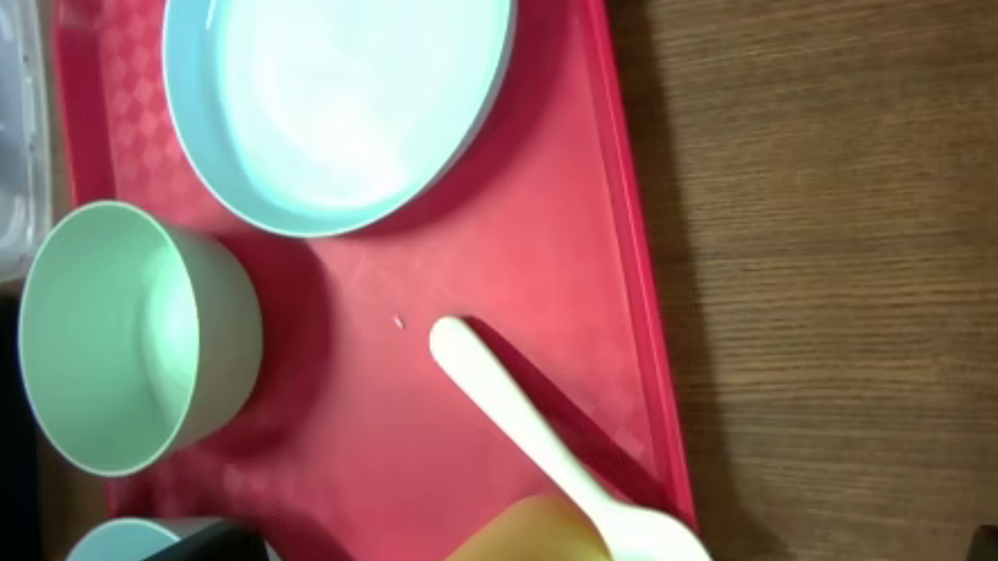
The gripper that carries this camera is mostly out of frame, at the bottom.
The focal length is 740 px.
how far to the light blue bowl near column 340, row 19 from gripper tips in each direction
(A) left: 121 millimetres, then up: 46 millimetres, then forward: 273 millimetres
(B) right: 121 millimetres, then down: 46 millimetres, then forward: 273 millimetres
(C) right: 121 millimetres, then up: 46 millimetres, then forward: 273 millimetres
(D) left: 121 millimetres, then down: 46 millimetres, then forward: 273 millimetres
(A)
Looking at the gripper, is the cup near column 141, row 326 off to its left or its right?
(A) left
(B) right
(A)
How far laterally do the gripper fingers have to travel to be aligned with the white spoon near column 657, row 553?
right: 16 millimetres
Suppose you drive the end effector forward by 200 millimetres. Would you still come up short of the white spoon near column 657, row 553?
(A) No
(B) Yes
(A)
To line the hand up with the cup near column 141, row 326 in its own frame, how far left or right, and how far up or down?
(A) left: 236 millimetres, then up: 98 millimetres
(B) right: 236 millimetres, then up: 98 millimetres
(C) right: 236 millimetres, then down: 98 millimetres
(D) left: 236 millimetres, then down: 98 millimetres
(D)
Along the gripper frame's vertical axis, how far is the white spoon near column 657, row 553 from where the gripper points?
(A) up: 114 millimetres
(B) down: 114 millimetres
(B)
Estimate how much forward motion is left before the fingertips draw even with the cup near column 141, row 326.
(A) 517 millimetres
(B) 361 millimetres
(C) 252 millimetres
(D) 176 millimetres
(C)
